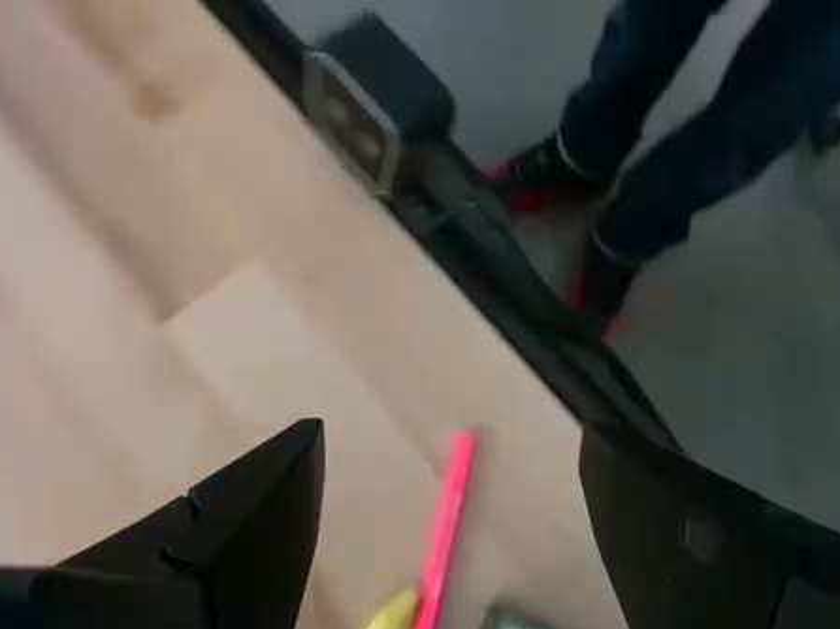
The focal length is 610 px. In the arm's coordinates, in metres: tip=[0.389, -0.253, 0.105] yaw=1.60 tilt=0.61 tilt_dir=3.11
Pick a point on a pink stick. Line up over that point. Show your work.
Pink stick: pixel (443, 543)
Going straight down, the gripper lands at: (425, 479)
Offset right in the image ≈ 0.006 m
Offset up in the image ≈ -0.022 m
Image right, in the arm's axes = (cos(yaw), sin(yaw)) = (cos(1.60), sin(1.60)) = (-0.029, 1.000)
Image up, in the arm's axes = (-sin(yaw), cos(yaw)) = (-1.000, -0.029)
Move = offset right × image right + offset up × image up = 0.006 × (-0.029, 1.000) + (-0.022) × (-1.000, -0.029) = (0.022, 0.007) m
Goal = tip + move = (0.389, -0.253) + (0.022, 0.007) = (0.411, -0.246) m
Length of the move = √(0.022² + 0.007²) = 0.023 m
Lined up already (within 0.02 m)? 0.023 ≥ 0.02, so no
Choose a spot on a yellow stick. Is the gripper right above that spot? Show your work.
Yellow stick: pixel (388, 622)
Going straight down, the gripper lands at: (425, 479)
Offset right in the image ≈ -0.012 m
Offset up in the image ≈ -0.049 m
Image right, in the arm's axes = (cos(yaw), sin(yaw)) = (cos(1.60), sin(1.60)) = (-0.029, 1.000)
Image up, in the arm's axes = (-sin(yaw), cos(yaw)) = (-1.000, -0.029)
Move = offset right × image right + offset up × image up = -0.012 × (-0.029, 1.000) + (-0.049) × (-1.000, -0.029) = (0.049, -0.011) m
Goal = tip + move = (0.389, -0.253) + (0.049, -0.011) = (0.438, -0.264) m
Length of the move = √(0.049² + (-0.011)²) = 0.050 m
Lined up (within 0.02 m)? 0.050 ≥ 0.02, so no
